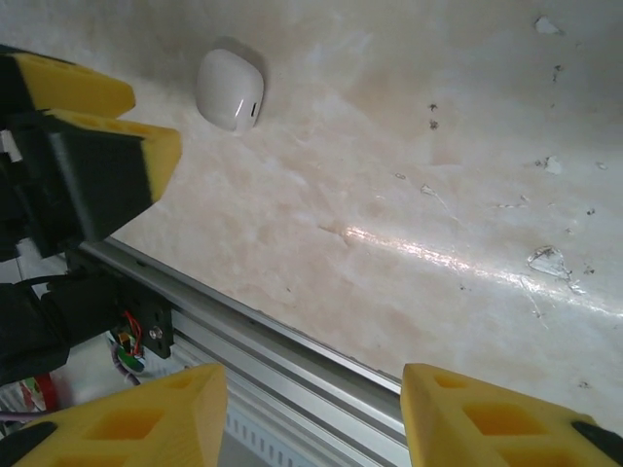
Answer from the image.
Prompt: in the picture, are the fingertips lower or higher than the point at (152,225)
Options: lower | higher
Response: lower

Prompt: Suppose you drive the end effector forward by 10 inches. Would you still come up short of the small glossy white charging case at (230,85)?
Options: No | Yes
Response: No

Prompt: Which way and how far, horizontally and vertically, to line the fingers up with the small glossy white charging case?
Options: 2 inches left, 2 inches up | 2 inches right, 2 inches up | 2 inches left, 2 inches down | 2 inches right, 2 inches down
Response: 2 inches left, 2 inches up

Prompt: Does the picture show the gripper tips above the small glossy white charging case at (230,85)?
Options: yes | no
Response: no

